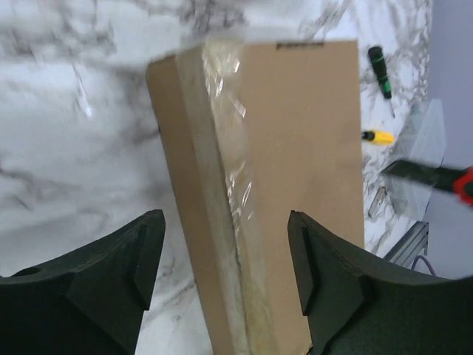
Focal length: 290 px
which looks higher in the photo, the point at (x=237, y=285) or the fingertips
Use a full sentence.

The fingertips are higher in the photo.

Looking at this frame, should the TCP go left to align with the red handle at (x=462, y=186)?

no

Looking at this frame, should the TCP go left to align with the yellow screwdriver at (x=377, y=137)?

no

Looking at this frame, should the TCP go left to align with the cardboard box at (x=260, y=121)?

no

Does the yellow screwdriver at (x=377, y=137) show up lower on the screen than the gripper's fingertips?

No.

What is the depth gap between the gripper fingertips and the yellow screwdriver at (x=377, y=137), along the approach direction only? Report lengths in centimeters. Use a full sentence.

In the pointing direction, the distance still to close between the jaws and the yellow screwdriver at (x=377, y=137) is 24.2cm.

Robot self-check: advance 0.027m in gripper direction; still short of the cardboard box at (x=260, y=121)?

yes

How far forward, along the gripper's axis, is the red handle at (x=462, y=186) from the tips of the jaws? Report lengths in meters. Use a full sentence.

Along the tool axis, the red handle at (x=462, y=186) sits beyond the tool tip by 0.038m.

